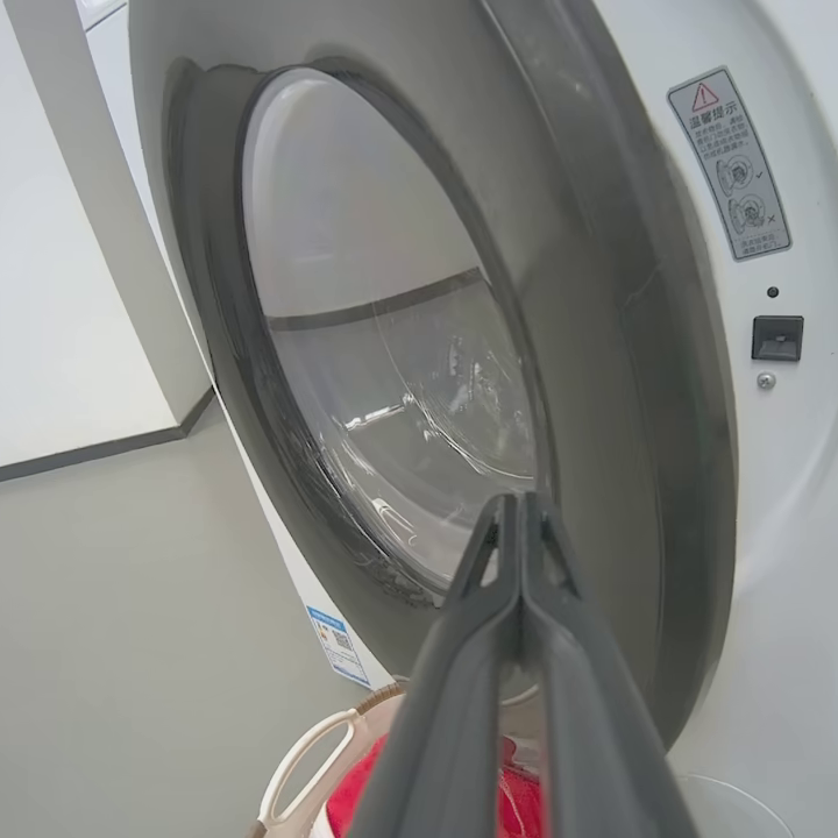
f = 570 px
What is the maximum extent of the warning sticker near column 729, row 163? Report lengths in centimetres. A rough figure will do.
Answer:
I'd put the warning sticker near column 729, row 163 at 8 centimetres.
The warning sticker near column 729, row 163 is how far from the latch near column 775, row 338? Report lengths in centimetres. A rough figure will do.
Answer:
Around 8 centimetres, point to point.
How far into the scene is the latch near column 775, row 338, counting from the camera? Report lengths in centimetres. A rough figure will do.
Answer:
Somewhere near 26 centimetres.
